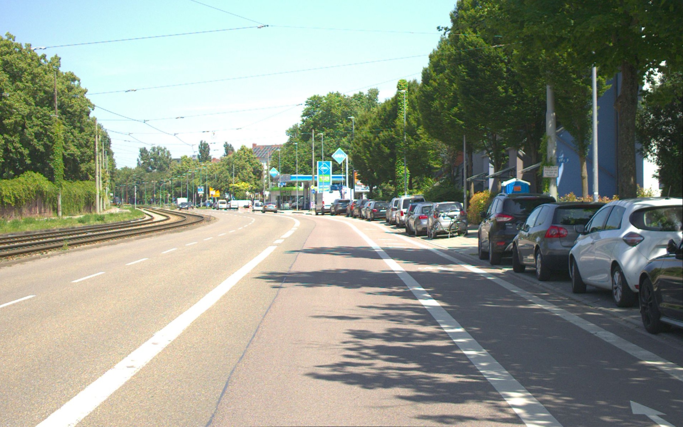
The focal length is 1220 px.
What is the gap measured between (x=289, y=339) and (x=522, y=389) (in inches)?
146

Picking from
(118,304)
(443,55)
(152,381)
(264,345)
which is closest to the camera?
(152,381)

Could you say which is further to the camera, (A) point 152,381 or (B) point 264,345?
(B) point 264,345

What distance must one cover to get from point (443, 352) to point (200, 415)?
4534mm

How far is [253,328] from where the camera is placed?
14.4 metres

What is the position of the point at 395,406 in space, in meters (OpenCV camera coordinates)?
(0.42, 1.47, 9.13)

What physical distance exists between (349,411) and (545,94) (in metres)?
39.5

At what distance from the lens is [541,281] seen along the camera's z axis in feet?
77.4

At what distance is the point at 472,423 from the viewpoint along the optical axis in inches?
339

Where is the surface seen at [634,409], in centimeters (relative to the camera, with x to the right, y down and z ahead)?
(228, 154, 940)

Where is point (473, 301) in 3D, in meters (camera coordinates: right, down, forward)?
(2.08, 1.43, 18.97)

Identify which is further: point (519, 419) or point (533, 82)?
point (533, 82)

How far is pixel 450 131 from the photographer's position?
256 ft

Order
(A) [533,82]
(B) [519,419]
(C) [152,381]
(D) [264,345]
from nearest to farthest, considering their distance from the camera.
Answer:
(B) [519,419], (C) [152,381], (D) [264,345], (A) [533,82]

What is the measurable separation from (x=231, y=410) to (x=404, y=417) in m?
1.25

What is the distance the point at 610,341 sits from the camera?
46.1 ft

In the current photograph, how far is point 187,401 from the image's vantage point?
909 centimetres

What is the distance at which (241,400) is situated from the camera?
9227mm

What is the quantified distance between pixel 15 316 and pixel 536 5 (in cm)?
1729

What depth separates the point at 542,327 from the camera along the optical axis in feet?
50.4

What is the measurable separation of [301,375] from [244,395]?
1.23 m

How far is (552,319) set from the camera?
54.3ft

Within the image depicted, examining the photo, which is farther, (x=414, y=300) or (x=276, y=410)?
(x=414, y=300)
